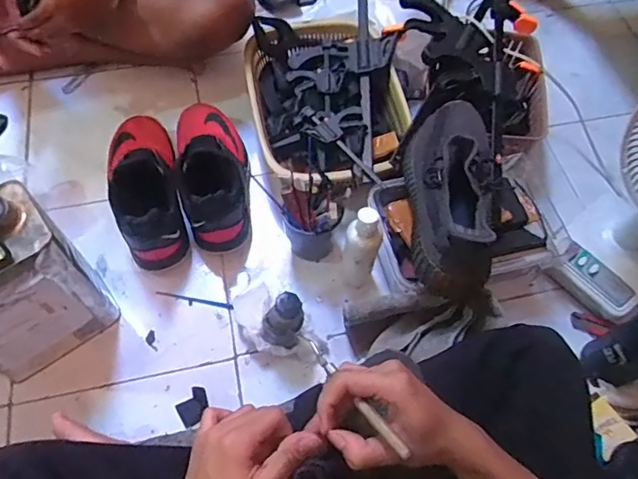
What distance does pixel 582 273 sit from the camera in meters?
0.734

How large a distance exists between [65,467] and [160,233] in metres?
0.304

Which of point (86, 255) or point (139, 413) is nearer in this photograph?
point (139, 413)

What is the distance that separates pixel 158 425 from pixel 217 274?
8.67 inches

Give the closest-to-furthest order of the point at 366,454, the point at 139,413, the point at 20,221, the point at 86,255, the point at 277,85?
the point at 366,454
the point at 20,221
the point at 139,413
the point at 86,255
the point at 277,85

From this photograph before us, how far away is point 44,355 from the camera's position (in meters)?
0.671

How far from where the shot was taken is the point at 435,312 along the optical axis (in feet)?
2.274

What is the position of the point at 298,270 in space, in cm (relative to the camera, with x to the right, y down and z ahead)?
(-3.2, 4.7, 78.1)

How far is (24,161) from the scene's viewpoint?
83.3cm

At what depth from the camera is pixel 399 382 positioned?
39.9 cm

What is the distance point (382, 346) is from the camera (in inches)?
26.29

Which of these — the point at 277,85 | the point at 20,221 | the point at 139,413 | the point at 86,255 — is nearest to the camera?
the point at 20,221

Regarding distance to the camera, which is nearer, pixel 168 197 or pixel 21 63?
pixel 168 197

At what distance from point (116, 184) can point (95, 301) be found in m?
0.163

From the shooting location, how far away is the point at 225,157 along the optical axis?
716mm

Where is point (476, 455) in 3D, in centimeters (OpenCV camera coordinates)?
(12.6, 17.4, 41.6)

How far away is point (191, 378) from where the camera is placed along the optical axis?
0.696 m

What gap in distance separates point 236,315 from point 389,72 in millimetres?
464

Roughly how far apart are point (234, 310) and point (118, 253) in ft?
0.664

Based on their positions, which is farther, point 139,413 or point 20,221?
point 139,413

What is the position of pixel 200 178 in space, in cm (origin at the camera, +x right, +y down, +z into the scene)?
(-16.7, -8.6, 71.9)

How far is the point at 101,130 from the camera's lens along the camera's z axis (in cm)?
88.5

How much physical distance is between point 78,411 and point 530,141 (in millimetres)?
769
